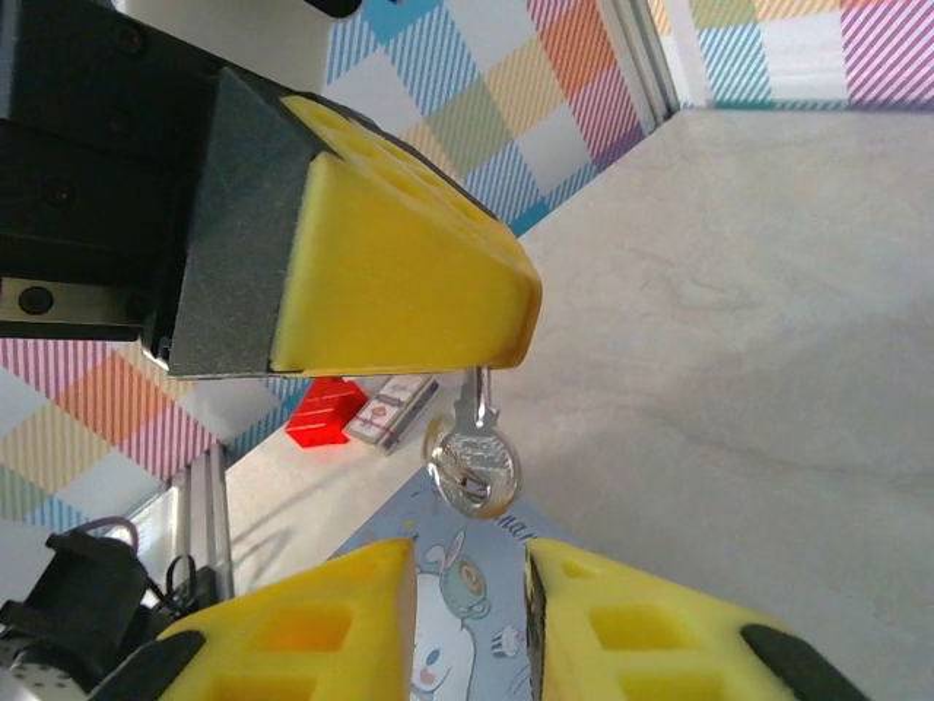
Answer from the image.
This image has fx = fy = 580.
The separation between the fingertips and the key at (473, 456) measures 2 cm.
